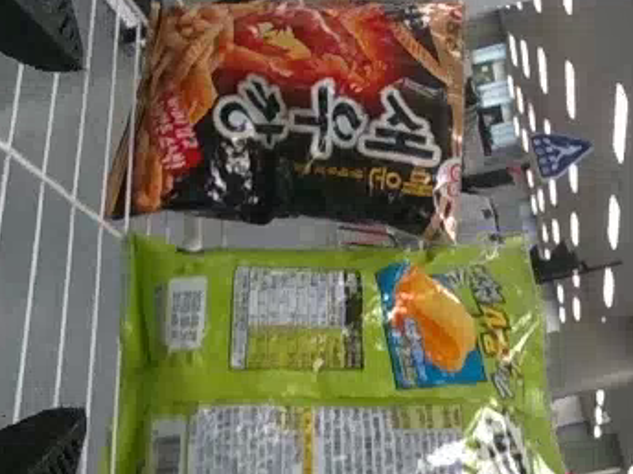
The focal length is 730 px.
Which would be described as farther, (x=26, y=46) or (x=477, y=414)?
(x=477, y=414)

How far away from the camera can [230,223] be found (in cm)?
44.6

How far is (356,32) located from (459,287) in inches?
6.58

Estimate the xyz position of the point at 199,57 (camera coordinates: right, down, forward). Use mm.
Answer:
(-69, -107, 437)

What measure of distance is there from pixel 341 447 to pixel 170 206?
0.570ft

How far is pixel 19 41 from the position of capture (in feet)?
0.48

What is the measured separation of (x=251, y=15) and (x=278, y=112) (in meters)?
0.08

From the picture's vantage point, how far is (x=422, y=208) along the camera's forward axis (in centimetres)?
41.0

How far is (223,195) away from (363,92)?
0.328 feet

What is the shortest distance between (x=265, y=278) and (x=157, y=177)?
95 millimetres

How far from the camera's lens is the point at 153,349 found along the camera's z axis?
0.37 metres

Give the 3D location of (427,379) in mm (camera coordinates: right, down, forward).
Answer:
(55, 70, 354)

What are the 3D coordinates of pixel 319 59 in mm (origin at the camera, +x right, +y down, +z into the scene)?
(2, -104, 427)

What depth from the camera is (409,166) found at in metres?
0.41

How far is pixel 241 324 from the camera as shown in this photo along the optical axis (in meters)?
0.36

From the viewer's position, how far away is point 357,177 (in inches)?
16.23

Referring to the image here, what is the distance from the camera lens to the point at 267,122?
423 millimetres

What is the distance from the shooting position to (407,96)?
1.380ft

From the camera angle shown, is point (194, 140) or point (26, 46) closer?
point (26, 46)

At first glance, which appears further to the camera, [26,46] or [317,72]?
[317,72]
